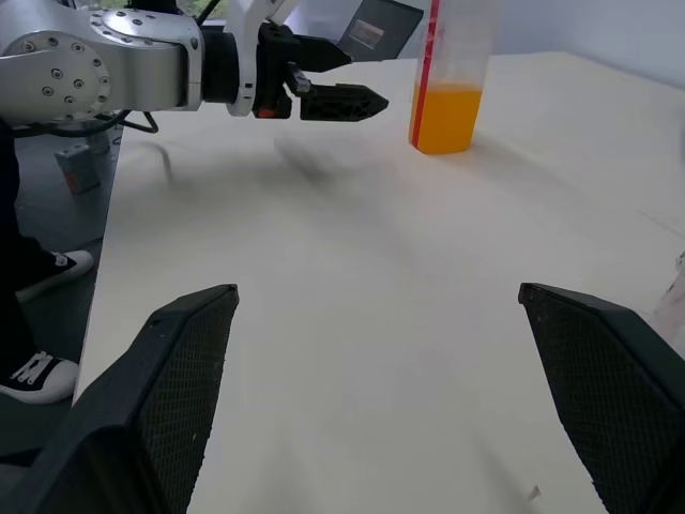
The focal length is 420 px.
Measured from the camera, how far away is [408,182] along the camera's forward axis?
36.1 centimetres

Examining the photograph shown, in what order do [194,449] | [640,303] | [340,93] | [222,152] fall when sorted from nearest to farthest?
[194,449] < [640,303] < [340,93] < [222,152]

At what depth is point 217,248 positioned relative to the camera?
27.8 cm

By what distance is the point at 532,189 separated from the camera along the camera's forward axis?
0.357 metres

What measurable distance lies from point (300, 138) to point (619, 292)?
30.0 cm

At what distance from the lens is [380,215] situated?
0.316m

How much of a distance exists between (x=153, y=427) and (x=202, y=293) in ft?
0.119

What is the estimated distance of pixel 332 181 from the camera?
1.161ft

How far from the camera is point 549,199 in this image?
13.47 inches

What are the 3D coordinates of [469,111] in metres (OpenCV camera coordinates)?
(0.123, -0.132, 0.380)

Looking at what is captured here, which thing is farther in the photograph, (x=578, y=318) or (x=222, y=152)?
(x=222, y=152)

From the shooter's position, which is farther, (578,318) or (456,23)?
(456,23)

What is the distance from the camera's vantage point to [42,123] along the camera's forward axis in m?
0.268

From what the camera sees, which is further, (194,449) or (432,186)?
(432,186)

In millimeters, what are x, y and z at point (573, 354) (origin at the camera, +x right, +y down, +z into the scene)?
(47, 19, 81)

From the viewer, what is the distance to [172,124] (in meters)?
0.432

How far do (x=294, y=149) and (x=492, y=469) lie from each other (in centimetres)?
31.4

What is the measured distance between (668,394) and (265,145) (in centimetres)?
38.4

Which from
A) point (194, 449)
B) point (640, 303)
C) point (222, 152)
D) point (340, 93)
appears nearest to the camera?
point (194, 449)

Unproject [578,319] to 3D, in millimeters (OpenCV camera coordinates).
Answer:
(47, 12, 80)

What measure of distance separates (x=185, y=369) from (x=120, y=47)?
254 millimetres

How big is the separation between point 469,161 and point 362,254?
7.27 inches

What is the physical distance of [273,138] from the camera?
41.6 centimetres
